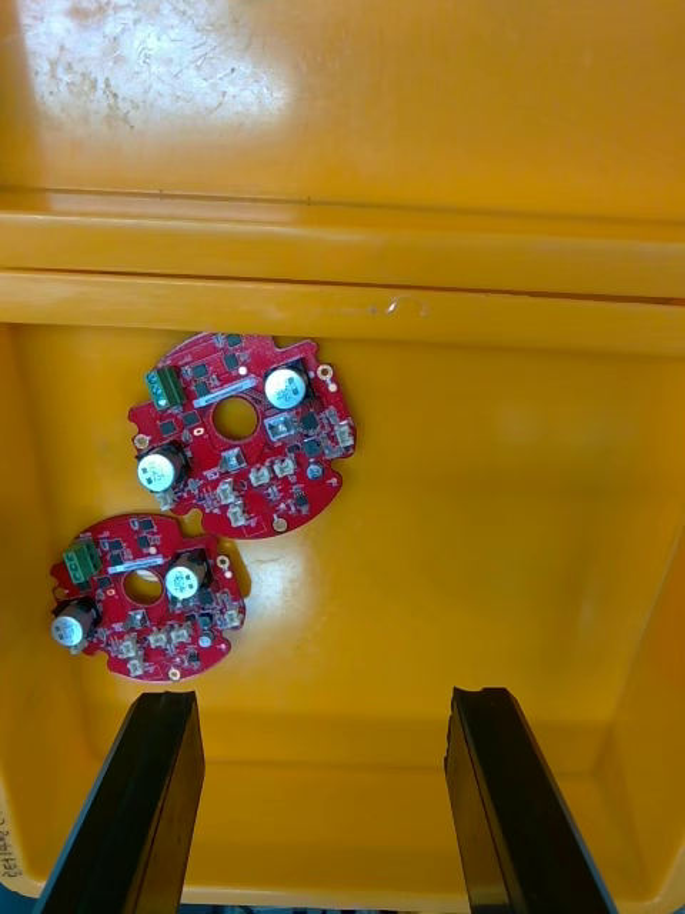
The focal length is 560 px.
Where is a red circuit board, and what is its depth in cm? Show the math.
Pixel: (164, 639)
Edge pixels: (56, 598), (241, 598)
Size in pixels = 241 - 56 = 185 px
Real size ≈ 9.1 cm
Distance = focal length · real size / size in pixels = 560 · 9.1 / 185 = 27.5 cm
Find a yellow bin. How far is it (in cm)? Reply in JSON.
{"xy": [493, 254], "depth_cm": 15.5}
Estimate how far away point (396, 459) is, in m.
0.250
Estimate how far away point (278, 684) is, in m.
0.304
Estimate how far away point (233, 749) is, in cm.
32.5
